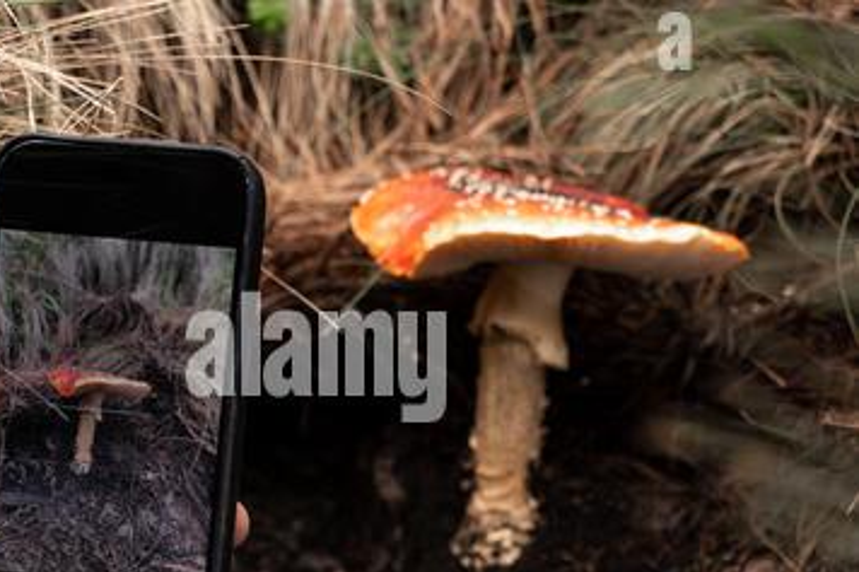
- Range to the mushroom stem at column 510, row 406?
- 834 mm
- Range to the black smartphone?
- 599 mm
- Range to the red and white mushroom at column 519, row 302?
- 819 mm
- Determine the physical width of the mushroom stem at column 510, row 406.
- 26 mm
- What's the minimum gripper opening that fits around the red and white mushroom at column 519, row 302?
- 139 mm
- Need the mushroom stem at column 510, row 406's length.
- 115 mm
